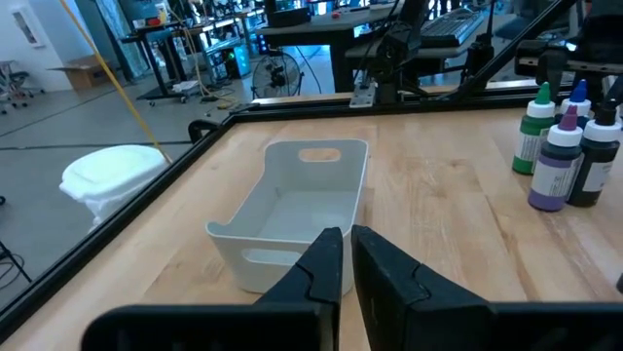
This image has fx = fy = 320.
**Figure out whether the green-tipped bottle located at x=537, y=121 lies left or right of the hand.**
right

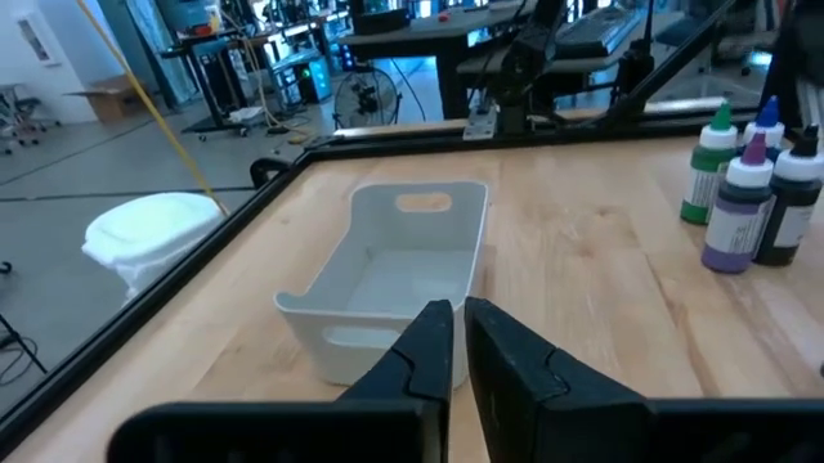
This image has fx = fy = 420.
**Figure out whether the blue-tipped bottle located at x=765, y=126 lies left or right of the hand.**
right

